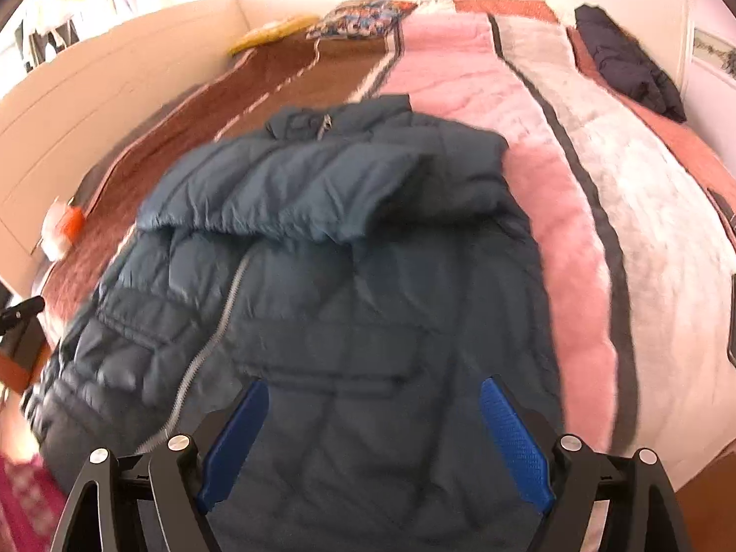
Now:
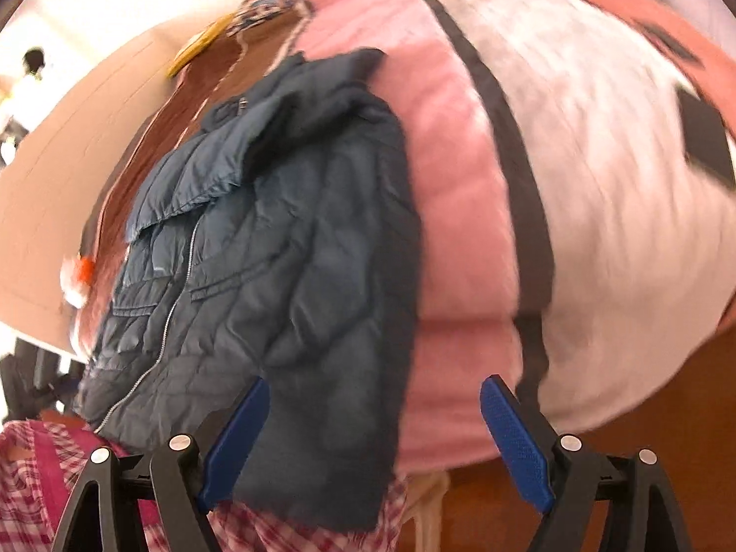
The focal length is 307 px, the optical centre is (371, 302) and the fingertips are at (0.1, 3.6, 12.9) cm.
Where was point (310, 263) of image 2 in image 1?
[451, 409]
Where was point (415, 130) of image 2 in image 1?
[551, 266]
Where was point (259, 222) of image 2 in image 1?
[364, 311]
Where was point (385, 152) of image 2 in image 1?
[535, 288]
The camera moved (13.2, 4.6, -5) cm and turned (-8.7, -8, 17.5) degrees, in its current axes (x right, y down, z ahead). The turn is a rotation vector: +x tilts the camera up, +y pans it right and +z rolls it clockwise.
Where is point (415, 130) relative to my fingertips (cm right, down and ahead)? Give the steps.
Match in image 1: (551, 266)
Lens distortion: too large to triangulate
Depth ~ 26.6 cm
Right of the camera ~ 4.3 cm
Down from the camera ~ -16.9 cm
Offset = (right, down, depth) - fingertips = (4.3, -16.9, 26.6) - (0.1, 3.6, 12.9) = (4.2, -20.5, 13.7) cm
Would the fingertips close on that exact spot? no
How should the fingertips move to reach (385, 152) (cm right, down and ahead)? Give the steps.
Match in image 1: (535, 288)
Lens distortion: too large to triangulate
Depth ~ 24.1 cm
Right of the camera ~ 1.1 cm
Down from the camera ~ -12.9 cm
Offset = (right, down, depth) - fingertips = (1.1, -12.9, 24.1) - (0.1, 3.6, 12.9) = (1.0, -16.5, 11.2) cm
Would the fingertips close on that exact spot? no
